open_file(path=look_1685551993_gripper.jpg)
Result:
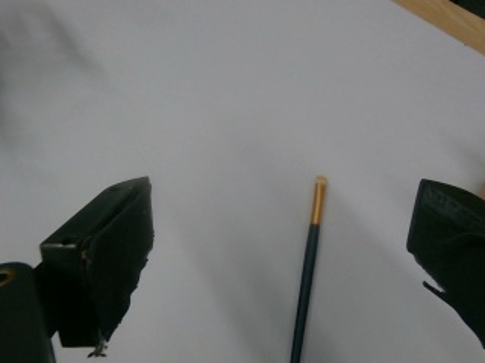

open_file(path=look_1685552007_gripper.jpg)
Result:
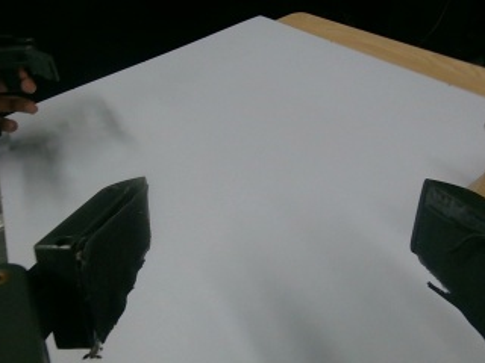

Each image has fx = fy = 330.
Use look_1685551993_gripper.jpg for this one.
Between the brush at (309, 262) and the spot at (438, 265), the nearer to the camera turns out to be the spot at (438, 265).
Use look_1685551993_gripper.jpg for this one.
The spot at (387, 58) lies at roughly 344 mm from the camera.
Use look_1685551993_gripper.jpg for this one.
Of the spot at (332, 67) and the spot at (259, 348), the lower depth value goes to the spot at (259, 348).
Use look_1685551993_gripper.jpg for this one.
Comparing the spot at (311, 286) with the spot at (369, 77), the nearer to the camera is the spot at (311, 286).
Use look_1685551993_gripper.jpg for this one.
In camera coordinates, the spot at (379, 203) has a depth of 256 mm.
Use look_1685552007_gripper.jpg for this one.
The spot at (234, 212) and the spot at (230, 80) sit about 252 mm from each other.
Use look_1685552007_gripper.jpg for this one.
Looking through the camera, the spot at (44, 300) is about 65 mm away.
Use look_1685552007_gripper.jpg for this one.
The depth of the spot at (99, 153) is 407 mm.
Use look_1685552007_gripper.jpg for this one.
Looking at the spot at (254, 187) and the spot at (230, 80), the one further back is the spot at (230, 80).
